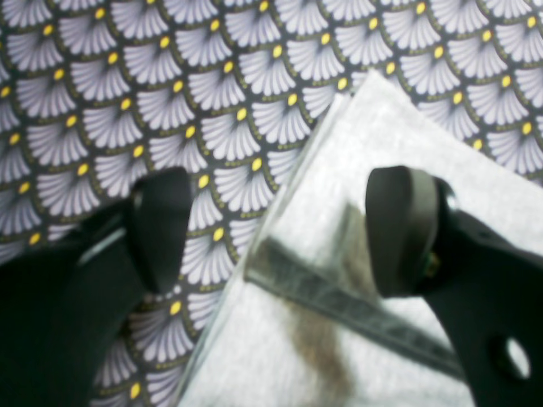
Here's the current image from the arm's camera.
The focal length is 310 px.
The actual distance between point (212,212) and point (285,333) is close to 69 millimeters.
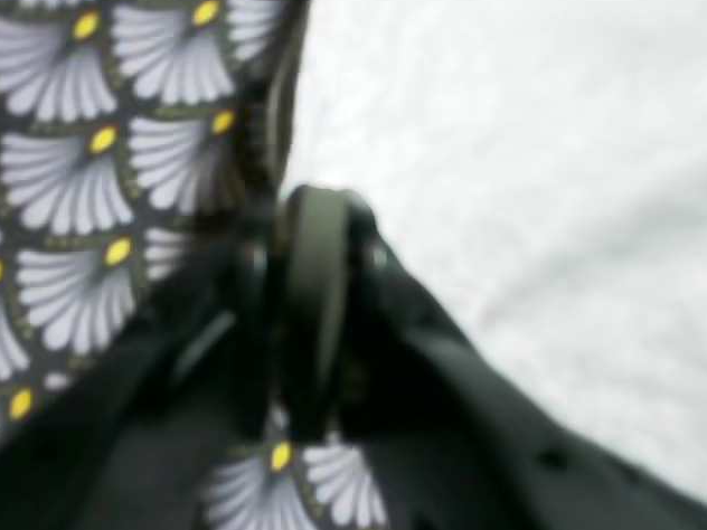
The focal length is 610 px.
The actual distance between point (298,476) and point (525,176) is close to 94 millimeters.
